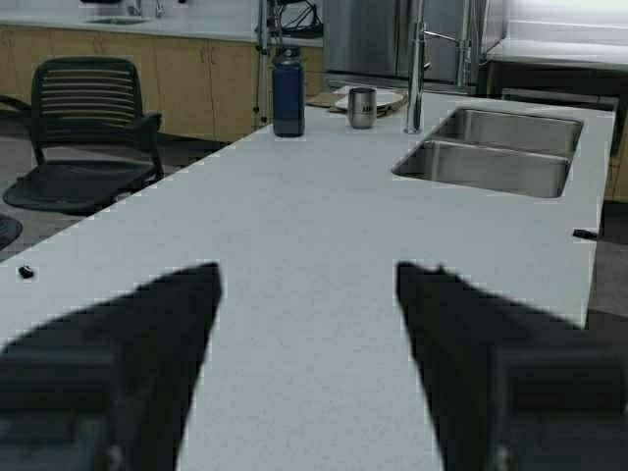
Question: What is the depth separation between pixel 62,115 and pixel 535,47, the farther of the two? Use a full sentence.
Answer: With pixel 62,115 set to zero depth, pixel 535,47 sits at 1.12 m.

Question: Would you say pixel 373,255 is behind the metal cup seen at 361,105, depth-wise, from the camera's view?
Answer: no

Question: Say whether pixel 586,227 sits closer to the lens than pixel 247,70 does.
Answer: yes

